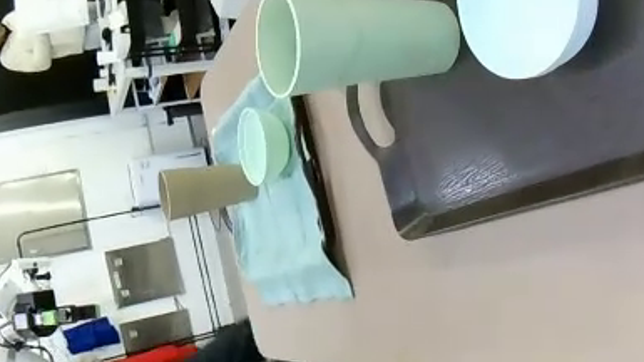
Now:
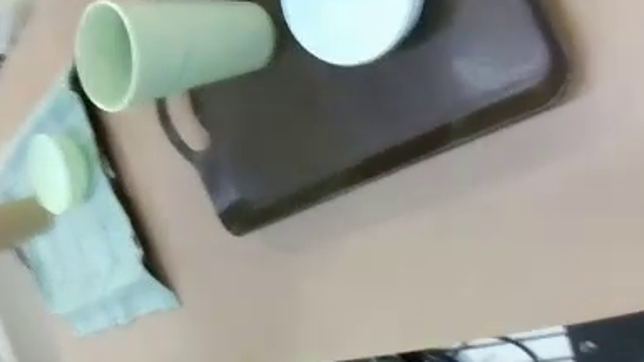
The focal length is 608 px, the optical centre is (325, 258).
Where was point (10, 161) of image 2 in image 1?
[225, 128]
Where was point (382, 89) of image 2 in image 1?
[556, 111]
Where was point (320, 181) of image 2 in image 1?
[488, 199]
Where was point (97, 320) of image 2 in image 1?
[282, 293]
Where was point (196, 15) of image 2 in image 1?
[370, 13]
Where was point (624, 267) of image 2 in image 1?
out of view
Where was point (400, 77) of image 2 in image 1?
[574, 101]
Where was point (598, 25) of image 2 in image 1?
out of view
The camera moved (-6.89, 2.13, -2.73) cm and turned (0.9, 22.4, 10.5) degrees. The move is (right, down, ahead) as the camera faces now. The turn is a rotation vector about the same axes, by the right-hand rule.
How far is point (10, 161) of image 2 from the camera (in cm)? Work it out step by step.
Match in image 1: (225, 128)
Lens distortion: too large to triangulate
Estimated depth ≈ 93.5 cm
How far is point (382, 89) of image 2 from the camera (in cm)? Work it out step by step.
Match in image 1: (556, 111)
Lens distortion: too large to triangulate
Estimated depth ≈ 47.6 cm
